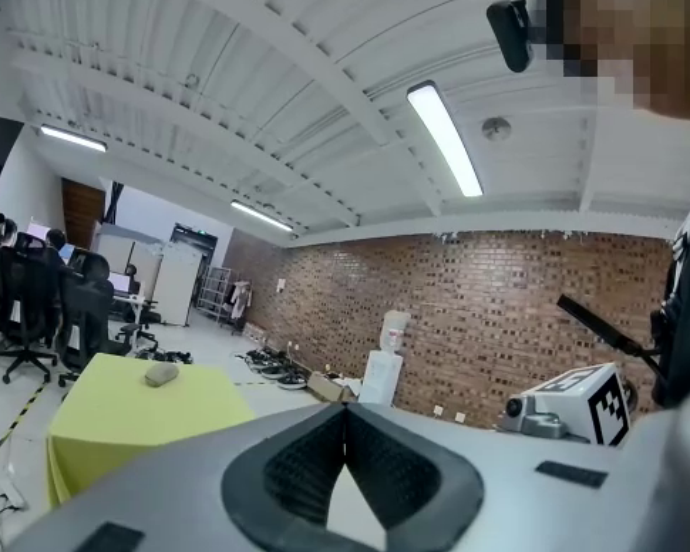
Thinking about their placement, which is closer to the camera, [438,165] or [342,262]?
[438,165]

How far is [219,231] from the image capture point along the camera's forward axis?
23.861ft

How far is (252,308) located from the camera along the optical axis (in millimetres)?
5518

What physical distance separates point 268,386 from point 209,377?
2054mm

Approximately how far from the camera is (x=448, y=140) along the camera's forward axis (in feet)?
4.379

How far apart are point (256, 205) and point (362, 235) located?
2.219m

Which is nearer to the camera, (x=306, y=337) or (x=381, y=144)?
(x=381, y=144)

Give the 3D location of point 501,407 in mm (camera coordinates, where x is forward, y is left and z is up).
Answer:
(1584, -1535, -1231)

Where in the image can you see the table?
(134,420)

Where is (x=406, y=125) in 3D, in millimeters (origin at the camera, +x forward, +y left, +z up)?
(1775, -558, 1393)

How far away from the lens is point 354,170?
8.585 feet

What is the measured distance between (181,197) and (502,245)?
201.35 inches

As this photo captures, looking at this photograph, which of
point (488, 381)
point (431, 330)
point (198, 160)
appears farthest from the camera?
point (198, 160)

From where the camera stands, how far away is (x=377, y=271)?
3139 mm

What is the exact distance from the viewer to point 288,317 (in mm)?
4272

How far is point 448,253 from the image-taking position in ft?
8.135

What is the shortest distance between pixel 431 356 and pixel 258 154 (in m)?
3.216

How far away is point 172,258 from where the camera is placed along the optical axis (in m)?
4.067

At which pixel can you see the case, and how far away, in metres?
[162, 374], 0.592 metres
